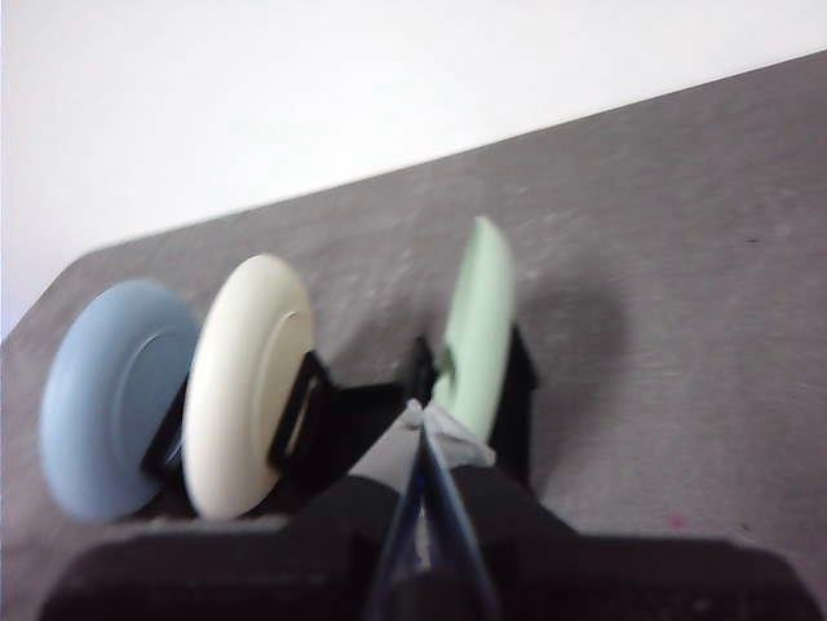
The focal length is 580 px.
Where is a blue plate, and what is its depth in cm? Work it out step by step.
Pixel: (118, 393)
Edges: (81, 520), (142, 280)
Span in pixels = sqrt((142 - 81)**2 + (520 - 280)**2) = 248 px
Actual span ~ 18.9 cm
Depth = focal length * actual span / span in pixels = 580 * 18.9 / 248 = 44.2 cm
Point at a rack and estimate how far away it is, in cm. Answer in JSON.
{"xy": [375, 415], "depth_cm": 51.0}
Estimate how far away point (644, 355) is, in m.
0.453
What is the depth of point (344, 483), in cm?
9.3
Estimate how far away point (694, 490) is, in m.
0.369
